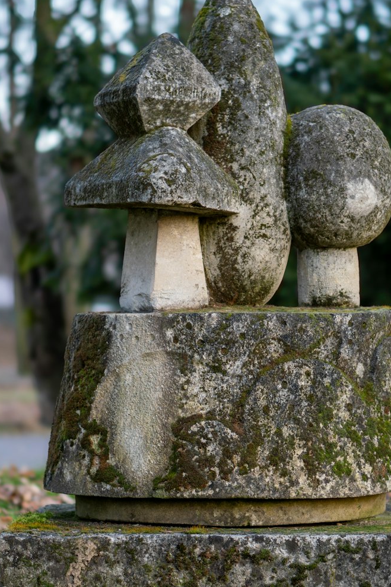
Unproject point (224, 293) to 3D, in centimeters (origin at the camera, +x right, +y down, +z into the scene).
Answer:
(12, 0, 375)

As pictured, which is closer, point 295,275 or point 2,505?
point 2,505

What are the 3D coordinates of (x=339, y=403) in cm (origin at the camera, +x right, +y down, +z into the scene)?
(54, 41, 340)

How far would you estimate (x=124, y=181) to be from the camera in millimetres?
3370

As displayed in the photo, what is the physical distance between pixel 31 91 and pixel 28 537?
314 inches

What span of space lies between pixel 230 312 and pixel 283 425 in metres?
0.46

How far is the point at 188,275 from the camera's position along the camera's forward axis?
3.59m

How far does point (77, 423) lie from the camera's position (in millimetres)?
3468

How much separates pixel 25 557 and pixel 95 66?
305 inches

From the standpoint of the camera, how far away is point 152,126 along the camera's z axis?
353 centimetres

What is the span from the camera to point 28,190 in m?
11.1

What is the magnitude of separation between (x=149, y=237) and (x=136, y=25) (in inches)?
310

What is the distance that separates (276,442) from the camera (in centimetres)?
332

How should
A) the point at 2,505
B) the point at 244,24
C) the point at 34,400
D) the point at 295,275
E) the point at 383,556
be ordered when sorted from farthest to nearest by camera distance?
1. the point at 34,400
2. the point at 295,275
3. the point at 2,505
4. the point at 244,24
5. the point at 383,556

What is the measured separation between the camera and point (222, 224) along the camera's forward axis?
145 inches

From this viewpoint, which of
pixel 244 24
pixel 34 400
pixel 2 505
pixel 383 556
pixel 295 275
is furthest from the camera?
pixel 34 400

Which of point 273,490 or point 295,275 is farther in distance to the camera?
point 295,275

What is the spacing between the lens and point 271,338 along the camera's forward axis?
11.2 ft

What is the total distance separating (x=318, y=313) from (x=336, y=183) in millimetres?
569

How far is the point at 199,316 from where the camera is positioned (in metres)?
3.39

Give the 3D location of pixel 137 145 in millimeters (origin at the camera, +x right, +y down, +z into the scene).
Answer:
(-221, -566, 3496)

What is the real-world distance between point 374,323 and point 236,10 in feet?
4.80

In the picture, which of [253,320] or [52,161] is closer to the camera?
[253,320]
